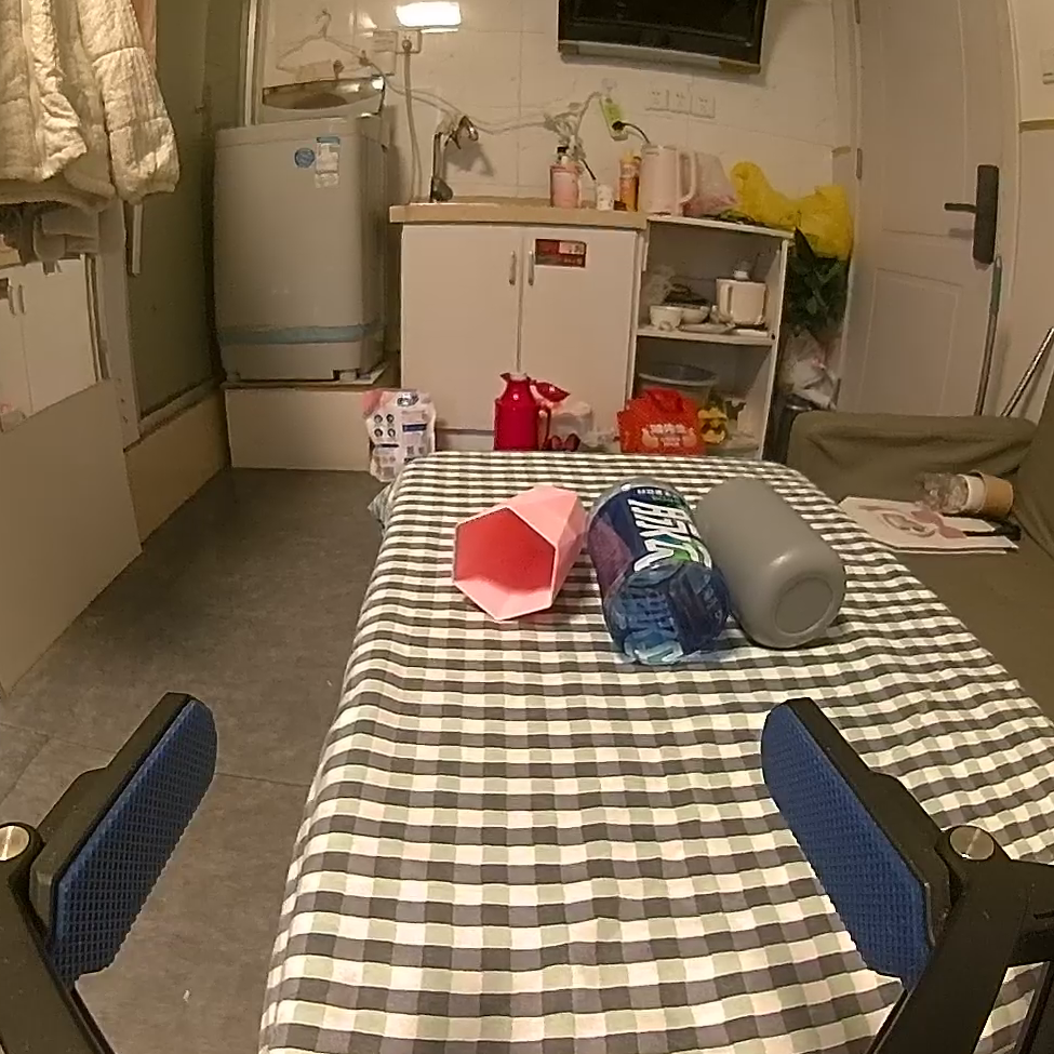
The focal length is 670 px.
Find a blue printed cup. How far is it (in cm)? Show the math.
Location: (657, 573)
Edges: (598, 587), (713, 558)
Apparent size = sqrt((713 - 598)**2 + (587 - 558)**2) = 119 px
Physical size ~ 6.2 cm
Distance = focal length * physical size / apparent size = 670 * 6.2 / 119 = 34.9 cm
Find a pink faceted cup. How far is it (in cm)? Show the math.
Location: (516, 548)
Edges: (499, 504), (550, 608)
Apparent size = sqrt((550 - 499)**2 + (608 - 504)**2) = 116 px
Physical size ~ 6.7 cm
Distance = focal length * physical size / apparent size = 670 * 6.7 / 116 = 38.7 cm
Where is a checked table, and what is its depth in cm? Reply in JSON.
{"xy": [565, 854], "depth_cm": 23.5}
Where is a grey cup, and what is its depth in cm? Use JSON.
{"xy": [772, 560], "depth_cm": 34.1}
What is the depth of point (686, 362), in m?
2.160
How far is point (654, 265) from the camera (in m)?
2.040
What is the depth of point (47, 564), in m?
1.122
